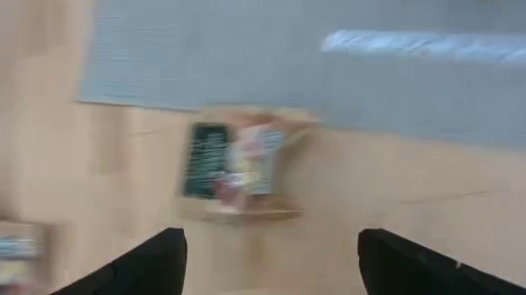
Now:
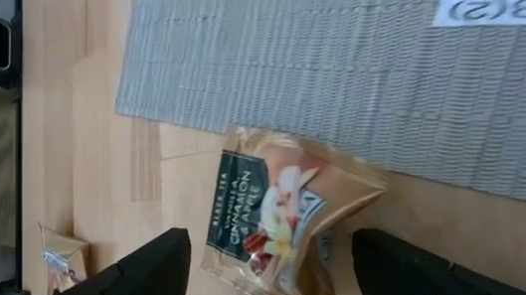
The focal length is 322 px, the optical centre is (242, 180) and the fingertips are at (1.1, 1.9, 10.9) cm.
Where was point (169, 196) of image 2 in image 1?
[140, 165]
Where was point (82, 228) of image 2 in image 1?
[25, 212]
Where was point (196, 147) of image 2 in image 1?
[167, 123]
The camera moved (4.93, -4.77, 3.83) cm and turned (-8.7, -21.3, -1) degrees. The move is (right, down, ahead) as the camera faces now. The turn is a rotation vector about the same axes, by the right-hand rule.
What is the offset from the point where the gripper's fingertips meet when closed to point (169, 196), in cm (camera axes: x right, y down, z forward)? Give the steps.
In image 1: (140, 165)
Lens distortion: small
Without the rotation = (140, 165) rotated by (8.7, 21.3, 1) degrees = (263, 116)
Disparity in x = 263 - 169 = 94 px
Pixels from centre = 263 - 242 = 21 px
Depth = (focal length * move right - pixels from centre * move ahead) / disparity = (322 * 4.93 - 21 * 3.83) / 94 = (1587.46 - 80.43) / 94 = 1507.03 / 94 = 16.0 cm
Right of the camera = (x - centre x) * depth / focal length = (169 - 242) * 16.0 / 322 = -3.6 cm
Down from the camera = (y - centre y) * depth / focal length = (196 - 180) * 16.0 / 322 = 0.8 cm
From the fingertips = (right, down, depth) - fingertips = (-3.6, 0.8, 16.0) - (1.1, 1.9, 10.9) = (-4.7, -1.1, 5.1) cm
Is that point where the fingertips would close? no
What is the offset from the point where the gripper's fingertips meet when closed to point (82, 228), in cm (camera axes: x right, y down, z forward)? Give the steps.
In image 1: (25, 212)
Lens distortion: small
Without the rotation = (25, 212) rotated by (8.7, 21.3, 1) degrees = (170, 159)
Disparity in x = 170 - 82 = 88 px
Pixels from centre = 170 - 242 = -72 px
Depth = (focal length * move right - pixels from centre * move ahead) / disparity = (322 * 4.93 - (-72) * 3.83) / 88 = (1587.46 - (-275.76)) / 88 = 1863.22 / 88 = 21.2 cm
Right of the camera ≈ -10.7 cm
Down from the camera ≈ 3.2 cm
From the fingertips = (right, down, depth) - fingertips = (-10.7, 3.2, 21.2) - (1.1, 1.9, 10.9) = (-11.8, 1.3, 10.3) cm
Is that point where the fingertips would close? no
